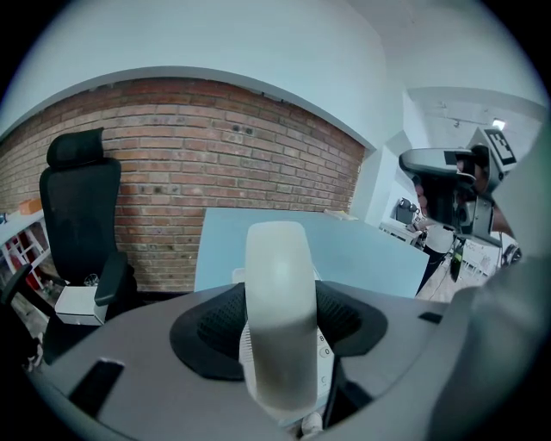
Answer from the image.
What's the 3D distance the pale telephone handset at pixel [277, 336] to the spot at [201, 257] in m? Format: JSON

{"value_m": 0.318}

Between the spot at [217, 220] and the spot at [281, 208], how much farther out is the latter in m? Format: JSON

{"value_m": 0.341}

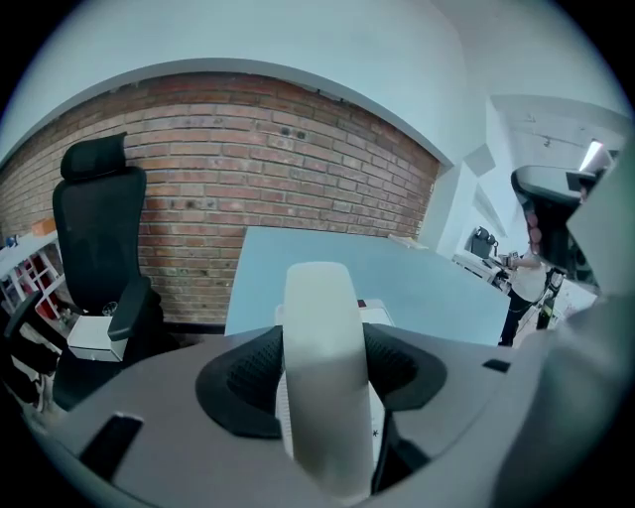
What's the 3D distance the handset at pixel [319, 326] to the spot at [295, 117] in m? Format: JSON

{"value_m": 0.776}

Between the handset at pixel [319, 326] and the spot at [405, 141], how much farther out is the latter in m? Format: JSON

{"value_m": 0.648}

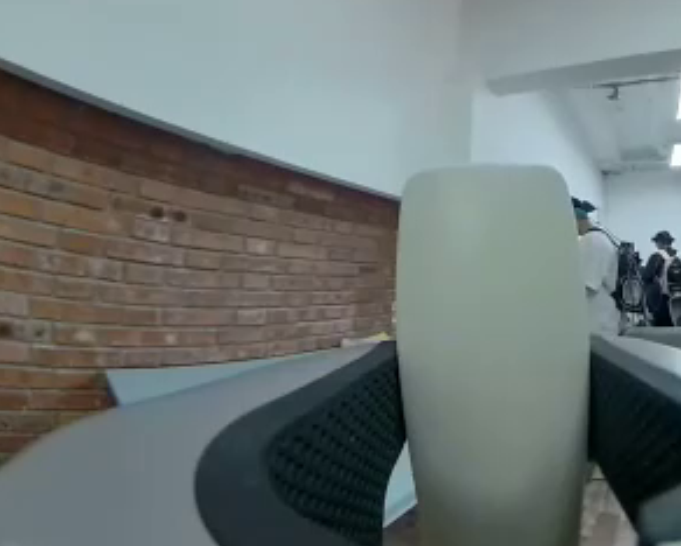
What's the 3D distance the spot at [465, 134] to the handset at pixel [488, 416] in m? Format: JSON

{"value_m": 1.715}

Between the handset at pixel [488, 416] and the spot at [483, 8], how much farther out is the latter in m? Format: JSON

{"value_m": 1.446}

